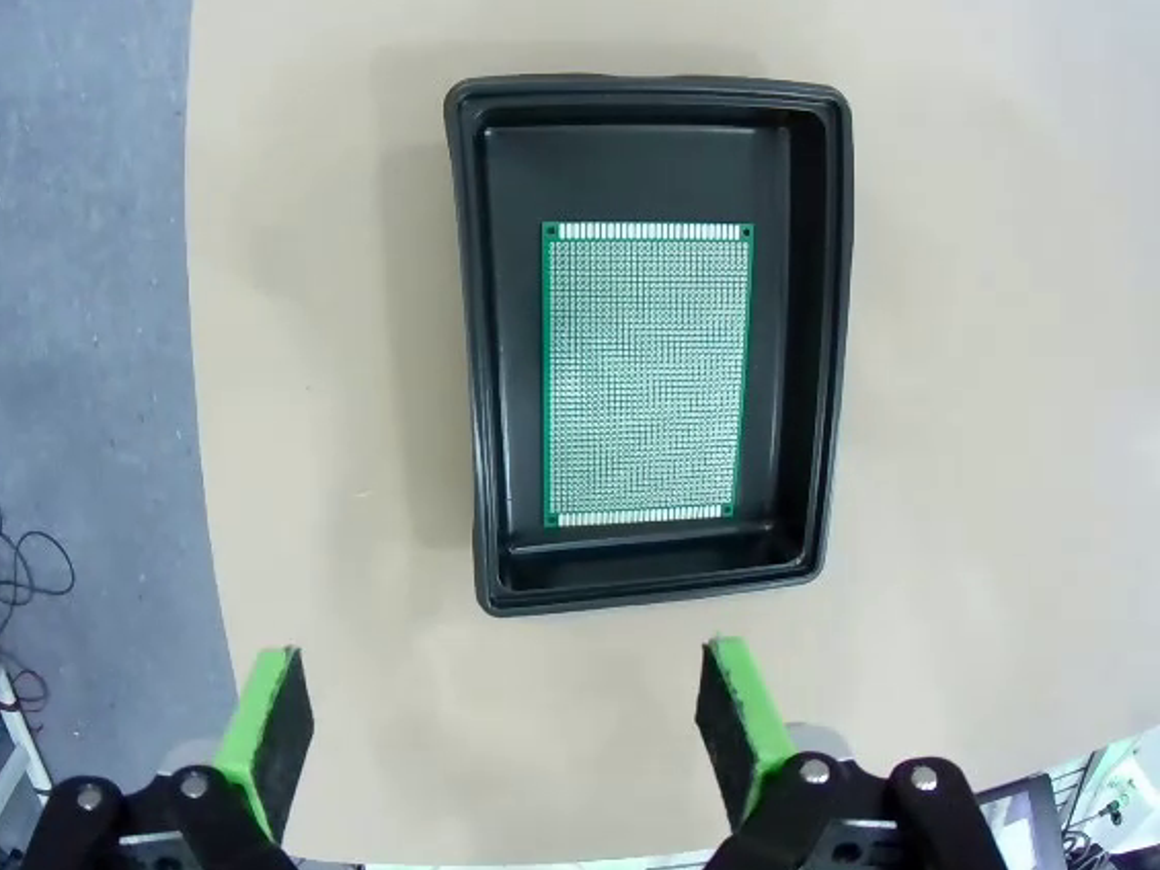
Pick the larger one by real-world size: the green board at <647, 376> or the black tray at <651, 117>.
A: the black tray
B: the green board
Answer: A
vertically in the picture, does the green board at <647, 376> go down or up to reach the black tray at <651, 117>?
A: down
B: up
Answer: B
